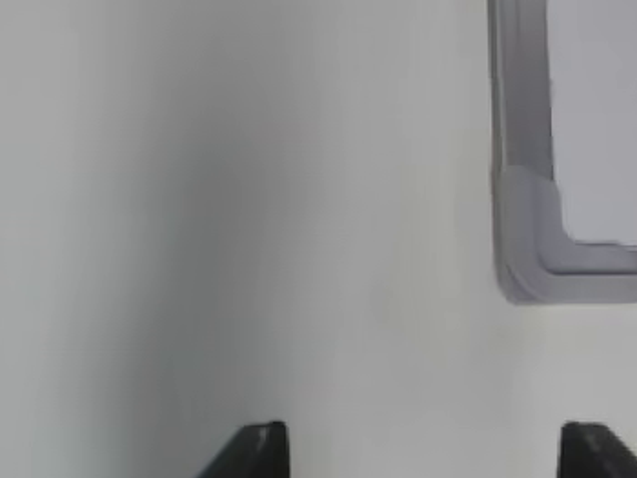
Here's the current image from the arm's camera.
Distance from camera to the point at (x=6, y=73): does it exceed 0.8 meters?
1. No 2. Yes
1
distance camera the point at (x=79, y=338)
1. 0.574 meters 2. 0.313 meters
2
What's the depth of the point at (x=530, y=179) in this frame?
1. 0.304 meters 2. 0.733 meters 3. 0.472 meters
1
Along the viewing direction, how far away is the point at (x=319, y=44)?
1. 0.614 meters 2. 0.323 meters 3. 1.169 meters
2
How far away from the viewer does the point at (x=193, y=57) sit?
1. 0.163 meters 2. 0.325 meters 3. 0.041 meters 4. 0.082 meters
2
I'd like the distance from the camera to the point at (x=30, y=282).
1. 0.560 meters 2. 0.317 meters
2
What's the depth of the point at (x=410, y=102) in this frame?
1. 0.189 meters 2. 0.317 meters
2
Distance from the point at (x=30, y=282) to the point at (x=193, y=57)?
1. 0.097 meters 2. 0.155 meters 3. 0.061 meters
1
